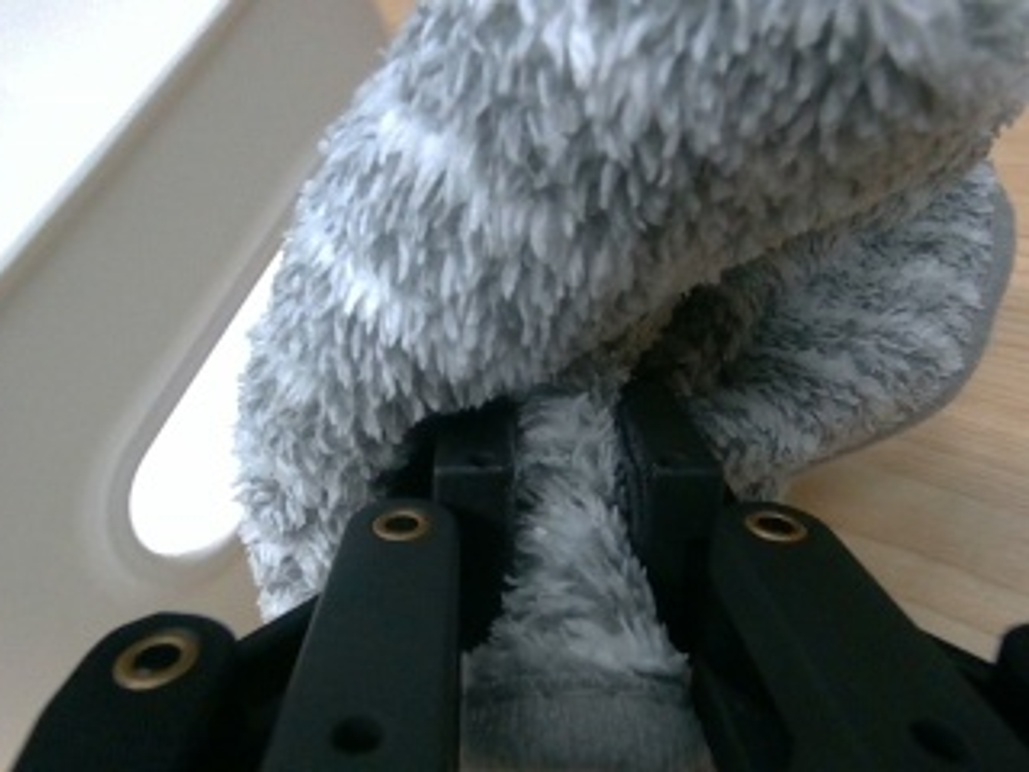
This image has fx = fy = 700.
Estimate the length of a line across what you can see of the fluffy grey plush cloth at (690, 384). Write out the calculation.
True size ≈ 9.4 cm
Edge pixels: (245, 384), (959, 384)
Size in pixels = 959 - 245 = 714 px
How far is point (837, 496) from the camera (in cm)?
18.2
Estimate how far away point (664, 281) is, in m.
0.074
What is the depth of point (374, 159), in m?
0.072
